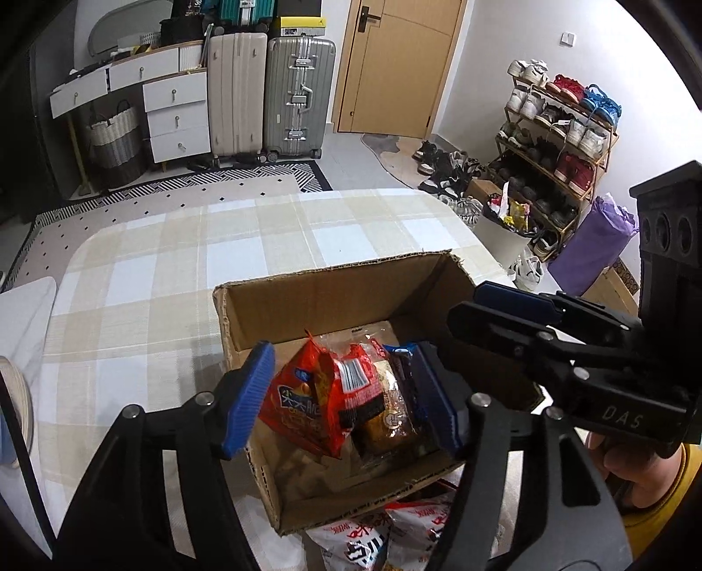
Quick one: depth of the open cardboard box @ x=329, y=276? No need to be exact.
About 25 centimeters
How far is the spot at pixel x=423, y=134 from me, looking through this camera? No need to be exact.
About 250 centimeters
Which is the more faraway one, the spot at pixel x=135, y=306 or the spot at pixel x=250, y=114?
The spot at pixel x=250, y=114
What's the length of the vector from the open cardboard box @ x=329, y=276 to the spot at pixel x=423, y=134? No need to be exact.
About 287 centimeters
Distance of the spot at pixel x=435, y=62 from the lens? No need to be exact.
About 188 centimeters
What is the distance between the spot at pixel x=250, y=114 and the spot at pixel x=273, y=204, measured point to point? No need to be exact.
About 135 centimeters
At what distance from the camera does the spot at pixel x=385, y=72 appear? No need to be exact.
About 188 centimeters
Tell me how far into the scene the spot at pixel x=209, y=412 sits, measured from the camera. No need to be exact.
About 8 centimeters
